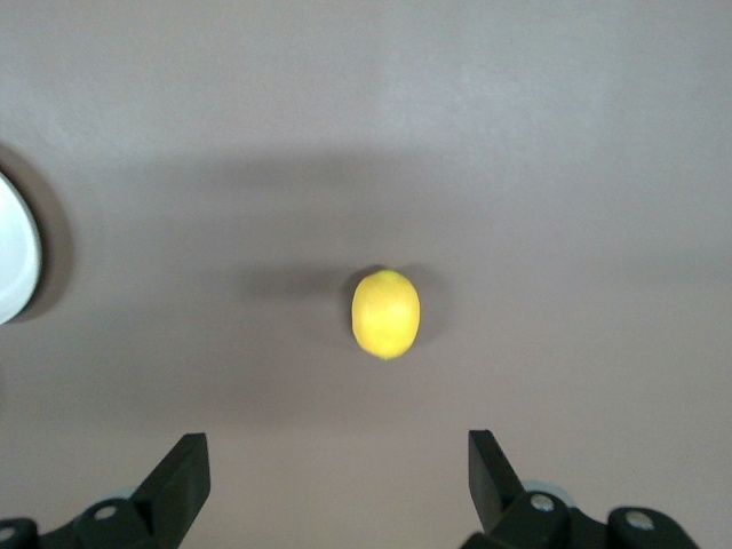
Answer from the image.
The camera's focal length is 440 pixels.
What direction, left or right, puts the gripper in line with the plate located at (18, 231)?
My answer: left.
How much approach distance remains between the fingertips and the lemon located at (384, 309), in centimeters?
Roughly 21.9 cm.
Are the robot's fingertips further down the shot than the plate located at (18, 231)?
Yes.
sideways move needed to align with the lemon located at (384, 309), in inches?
Around 1.1 in right.
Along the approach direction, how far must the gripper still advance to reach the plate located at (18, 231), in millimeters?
Around 274 mm to go.
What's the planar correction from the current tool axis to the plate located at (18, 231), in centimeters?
You'd move 32.5 cm left and 7.2 cm up.
